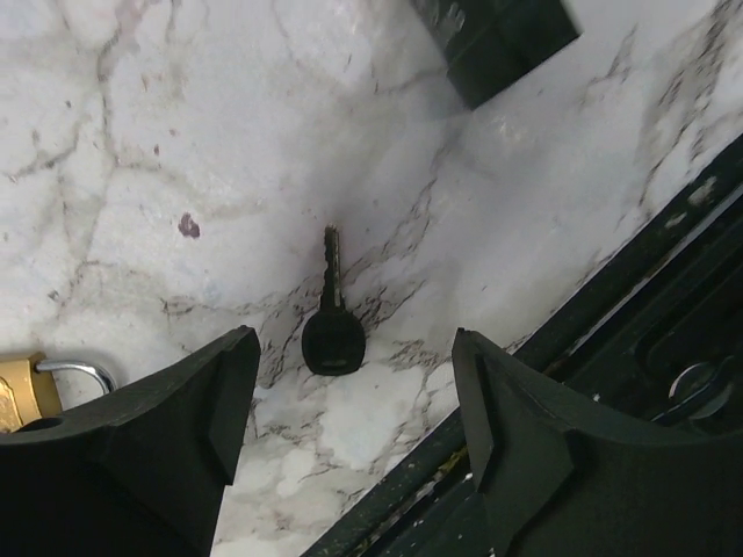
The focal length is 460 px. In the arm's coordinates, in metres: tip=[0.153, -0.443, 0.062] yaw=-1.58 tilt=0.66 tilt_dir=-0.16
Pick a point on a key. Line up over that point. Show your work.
Key: pixel (333, 339)
Going straight down, the gripper lands at: (347, 306)
Offset right in the image ≈ -0.006 m
Offset up in the image ≈ -0.013 m
Image right, in the arm's axes = (cos(yaw), sin(yaw)) = (cos(-1.58), sin(-1.58)) = (-0.009, -1.000)
Image up, in the arm's axes = (-sin(yaw), cos(yaw)) = (1.000, -0.009)
Move = offset right · image right + offset up · image up = -0.006 · (-0.009, -1.000) + (-0.013) · (1.000, -0.009) = (-0.013, 0.006) m
Target = tip + move = (0.153, -0.443) + (-0.013, 0.006) = (0.140, -0.437) m
Length of the move = √((-0.013)² + 0.006²) = 0.014 m
Lined up to begin with (within 0.02 m)? 0.014 < 0.02, so yes
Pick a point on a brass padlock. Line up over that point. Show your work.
Brass padlock: pixel (21, 392)
Going straight down, the gripper lands at: (347, 306)
Offset right in the image ≈ -0.128 m
Offset up in the image ≈ -0.029 m
Image right, in the arm's axes = (cos(yaw), sin(yaw)) = (cos(-1.58), sin(-1.58)) = (-0.009, -1.000)
Image up, in the arm's axes = (-sin(yaw), cos(yaw)) = (1.000, -0.009)
Move = offset right · image right + offset up · image up = -0.128 · (-0.009, -1.000) + (-0.029) · (1.000, -0.009) = (-0.028, 0.128) m
Target = tip + move = (0.153, -0.443) + (-0.028, 0.128) = (0.125, -0.315) m
Length of the move = √((-0.028)² + 0.128²) = 0.131 m
Lined up to begin with (within 0.02 m)? 0.131 ≥ 0.02, so no
